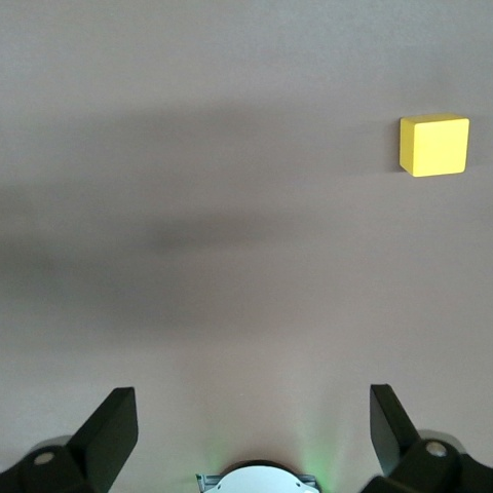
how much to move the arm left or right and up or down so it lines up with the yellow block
0.155 m right; 0.136 m up.

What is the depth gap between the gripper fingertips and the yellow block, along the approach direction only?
0.217 m.

